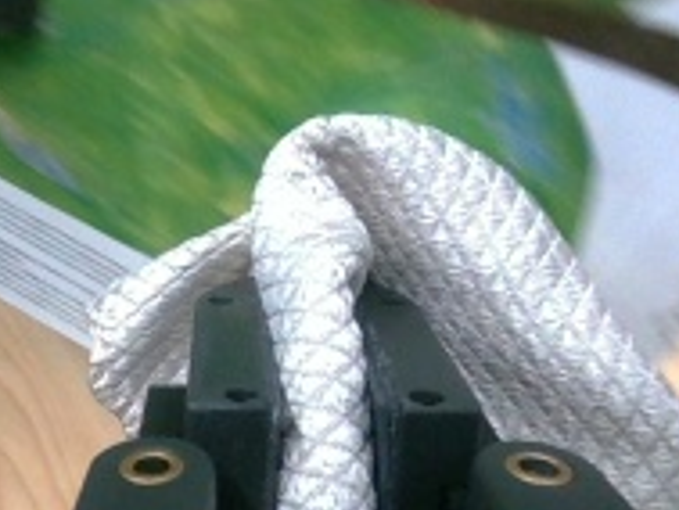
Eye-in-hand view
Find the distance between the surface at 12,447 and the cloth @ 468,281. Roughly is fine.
Best guess: 18 centimeters.
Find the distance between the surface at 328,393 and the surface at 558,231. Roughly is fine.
Best guess: 4 centimeters.
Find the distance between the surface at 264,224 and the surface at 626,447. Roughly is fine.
Best guess: 5 centimeters.
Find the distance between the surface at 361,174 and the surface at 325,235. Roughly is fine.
Best guess: 1 centimeter.
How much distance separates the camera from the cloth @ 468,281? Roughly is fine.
Close to 10 centimeters.
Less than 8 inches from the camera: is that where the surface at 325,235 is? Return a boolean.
True
